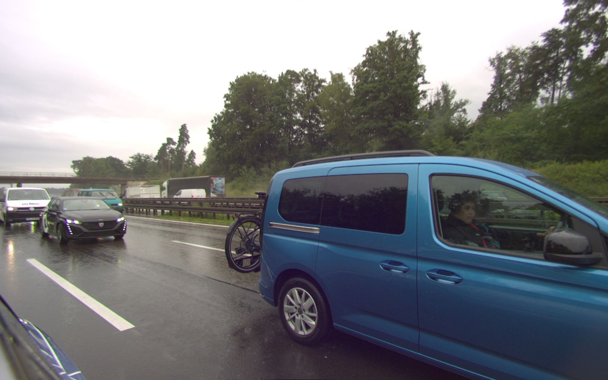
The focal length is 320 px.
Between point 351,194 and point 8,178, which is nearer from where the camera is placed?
point 351,194

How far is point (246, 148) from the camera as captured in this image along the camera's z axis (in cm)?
6958

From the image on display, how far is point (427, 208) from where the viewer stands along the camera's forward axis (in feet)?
7.50

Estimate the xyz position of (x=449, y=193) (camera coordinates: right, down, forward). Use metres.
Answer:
(1.08, 0.03, 2.28)

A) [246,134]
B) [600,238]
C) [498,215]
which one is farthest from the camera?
[246,134]

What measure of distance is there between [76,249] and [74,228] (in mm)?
932

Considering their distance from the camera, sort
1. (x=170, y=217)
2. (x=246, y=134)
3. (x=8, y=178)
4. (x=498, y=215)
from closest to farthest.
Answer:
(x=498, y=215) < (x=170, y=217) < (x=246, y=134) < (x=8, y=178)

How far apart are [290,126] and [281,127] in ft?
7.26

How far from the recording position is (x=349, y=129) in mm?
54499

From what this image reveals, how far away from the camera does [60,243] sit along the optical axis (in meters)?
9.76

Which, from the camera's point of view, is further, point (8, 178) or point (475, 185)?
point (8, 178)

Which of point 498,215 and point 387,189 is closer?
point 498,215

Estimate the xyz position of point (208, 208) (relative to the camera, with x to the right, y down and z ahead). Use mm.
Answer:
(-5478, 1174, 19083)

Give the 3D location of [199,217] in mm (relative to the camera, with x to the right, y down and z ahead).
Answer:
(-5845, 1651, 18583)

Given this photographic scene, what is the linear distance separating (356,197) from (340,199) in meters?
0.28

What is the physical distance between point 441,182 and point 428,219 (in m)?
0.41

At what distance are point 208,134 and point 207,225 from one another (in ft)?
203

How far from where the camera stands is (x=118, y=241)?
1010 cm

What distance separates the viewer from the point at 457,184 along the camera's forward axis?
2249 millimetres

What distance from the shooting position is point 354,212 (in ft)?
9.15

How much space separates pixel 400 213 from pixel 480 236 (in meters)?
1.32

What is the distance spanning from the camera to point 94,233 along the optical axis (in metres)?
9.87

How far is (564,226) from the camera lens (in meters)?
1.85
